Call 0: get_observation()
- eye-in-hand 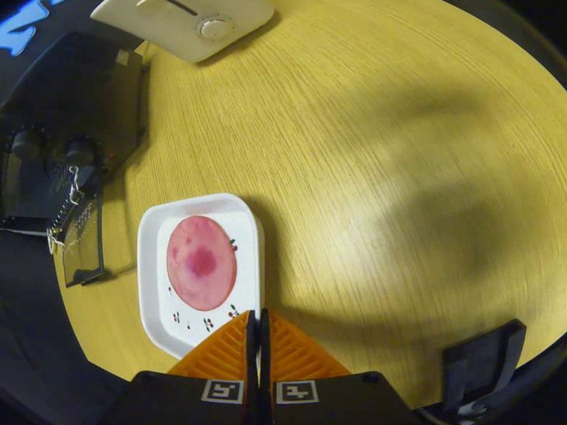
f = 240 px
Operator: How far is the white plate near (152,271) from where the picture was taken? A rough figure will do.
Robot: approx. 19 cm
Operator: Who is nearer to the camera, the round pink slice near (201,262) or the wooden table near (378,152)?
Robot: the wooden table
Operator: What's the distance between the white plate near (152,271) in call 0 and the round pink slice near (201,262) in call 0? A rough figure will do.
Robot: approx. 7 cm
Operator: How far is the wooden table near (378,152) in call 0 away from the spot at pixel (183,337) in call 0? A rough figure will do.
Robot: approx. 22 cm
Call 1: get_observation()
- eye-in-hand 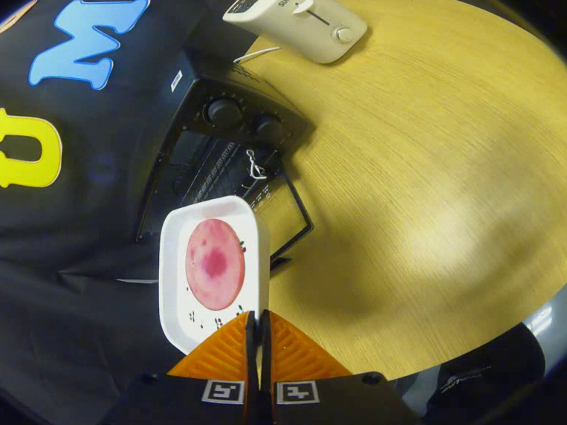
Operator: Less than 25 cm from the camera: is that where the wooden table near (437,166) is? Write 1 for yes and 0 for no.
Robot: 1
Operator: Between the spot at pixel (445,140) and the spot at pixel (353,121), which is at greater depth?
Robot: the spot at pixel (353,121)
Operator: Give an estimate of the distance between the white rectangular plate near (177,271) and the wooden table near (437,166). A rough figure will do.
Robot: approx. 27 cm
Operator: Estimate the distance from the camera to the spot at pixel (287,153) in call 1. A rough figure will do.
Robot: approx. 36 cm
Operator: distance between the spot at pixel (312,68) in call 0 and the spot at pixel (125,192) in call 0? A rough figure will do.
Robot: approx. 26 cm
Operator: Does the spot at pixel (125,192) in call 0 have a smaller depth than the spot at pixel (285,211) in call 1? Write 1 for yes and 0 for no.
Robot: 1
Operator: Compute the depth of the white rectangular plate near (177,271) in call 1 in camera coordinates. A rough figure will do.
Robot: approx. 21 cm
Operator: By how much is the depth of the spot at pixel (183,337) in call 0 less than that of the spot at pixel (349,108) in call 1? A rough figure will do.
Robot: 12 cm
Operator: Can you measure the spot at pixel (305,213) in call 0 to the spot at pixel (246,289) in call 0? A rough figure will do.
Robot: approx. 7 cm
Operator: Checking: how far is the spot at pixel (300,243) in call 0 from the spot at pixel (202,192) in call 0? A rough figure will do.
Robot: approx. 9 cm
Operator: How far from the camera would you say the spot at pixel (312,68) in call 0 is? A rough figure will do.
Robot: approx. 15 cm
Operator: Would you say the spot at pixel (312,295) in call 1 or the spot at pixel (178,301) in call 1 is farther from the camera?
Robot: the spot at pixel (312,295) in call 1
